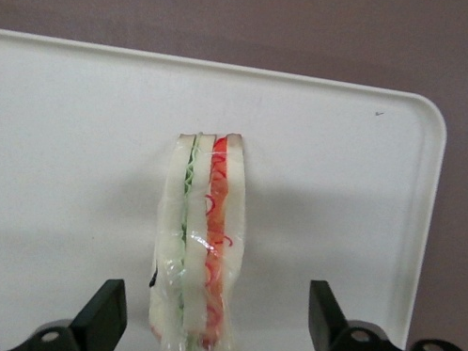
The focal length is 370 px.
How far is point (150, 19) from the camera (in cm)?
25.1
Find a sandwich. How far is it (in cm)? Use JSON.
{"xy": [199, 254], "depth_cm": 19.9}
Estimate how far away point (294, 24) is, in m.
0.264
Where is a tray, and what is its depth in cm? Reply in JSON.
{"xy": [48, 140], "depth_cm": 25.3}
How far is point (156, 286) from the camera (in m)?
0.200
